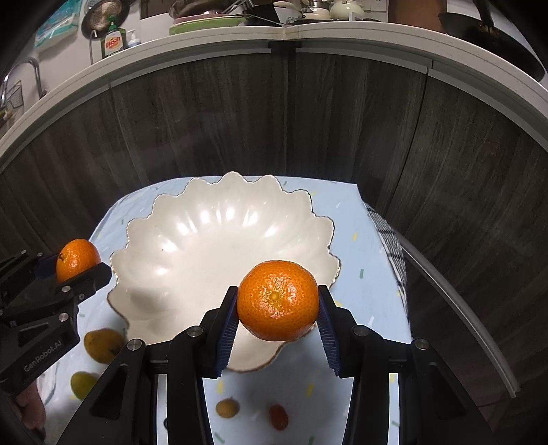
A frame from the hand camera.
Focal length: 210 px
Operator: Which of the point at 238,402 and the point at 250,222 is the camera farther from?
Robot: The point at 250,222
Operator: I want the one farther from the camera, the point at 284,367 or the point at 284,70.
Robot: The point at 284,70
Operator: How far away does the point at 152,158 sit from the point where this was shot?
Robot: Around 43.2 centimeters
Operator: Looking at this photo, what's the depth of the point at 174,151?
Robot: Around 45.3 centimeters
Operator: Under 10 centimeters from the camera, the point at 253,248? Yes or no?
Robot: No
